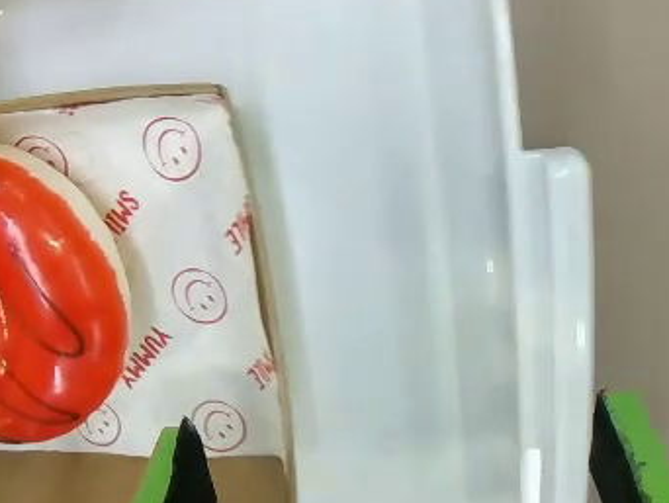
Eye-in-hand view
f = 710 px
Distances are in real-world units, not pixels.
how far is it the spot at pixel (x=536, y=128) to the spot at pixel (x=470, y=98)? 0.9 inches
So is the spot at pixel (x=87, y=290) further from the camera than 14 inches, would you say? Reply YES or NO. NO
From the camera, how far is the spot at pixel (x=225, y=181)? 7.2 inches
